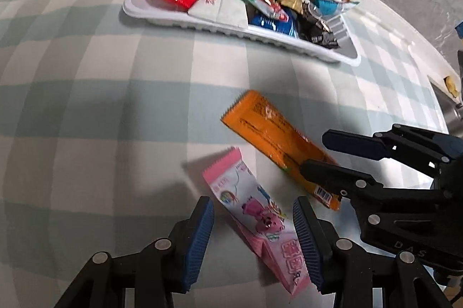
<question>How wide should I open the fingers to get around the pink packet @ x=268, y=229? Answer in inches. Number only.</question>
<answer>1.2</answer>
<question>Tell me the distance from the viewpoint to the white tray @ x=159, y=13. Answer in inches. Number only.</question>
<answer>5.9</answer>
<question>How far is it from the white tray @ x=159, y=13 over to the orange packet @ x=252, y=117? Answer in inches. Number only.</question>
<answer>4.8</answer>
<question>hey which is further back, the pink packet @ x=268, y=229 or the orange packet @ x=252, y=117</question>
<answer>orange packet</answer>
